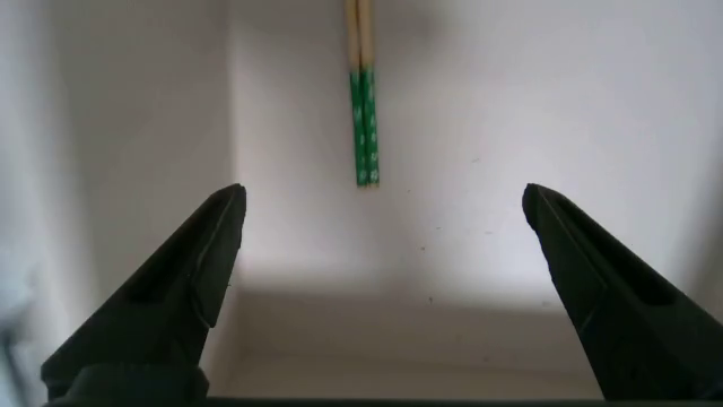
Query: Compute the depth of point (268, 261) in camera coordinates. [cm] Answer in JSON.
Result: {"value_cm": 27.4}
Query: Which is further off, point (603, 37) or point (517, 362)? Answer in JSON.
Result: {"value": "point (517, 362)"}
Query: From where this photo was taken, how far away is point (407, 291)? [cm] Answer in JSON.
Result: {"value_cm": 27.4}
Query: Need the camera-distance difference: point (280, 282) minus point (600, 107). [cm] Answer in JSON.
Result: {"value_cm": 4.3}
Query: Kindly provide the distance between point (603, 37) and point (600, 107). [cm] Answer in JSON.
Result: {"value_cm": 4.2}
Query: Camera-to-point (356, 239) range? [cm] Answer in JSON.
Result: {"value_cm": 26.5}
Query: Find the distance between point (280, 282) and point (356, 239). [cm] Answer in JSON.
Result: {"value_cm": 6.7}
